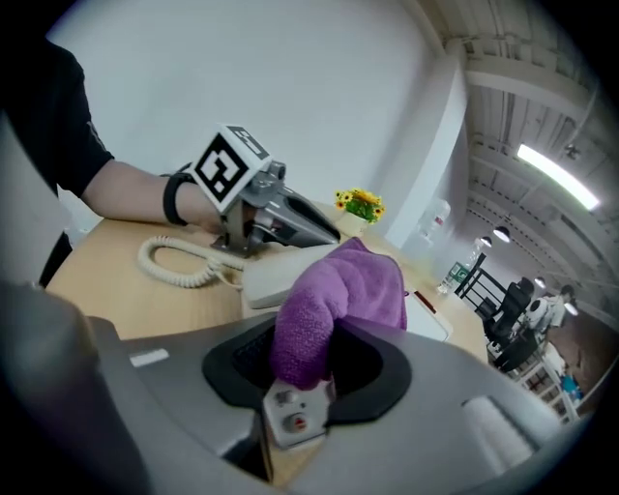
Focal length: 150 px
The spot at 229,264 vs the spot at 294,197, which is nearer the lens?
Should be the spot at 229,264.
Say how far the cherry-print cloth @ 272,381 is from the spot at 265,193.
This photo doesn't show any cherry-print cloth.
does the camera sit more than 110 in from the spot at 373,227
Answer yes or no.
no
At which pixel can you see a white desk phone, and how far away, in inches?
263,281, 4.9 in
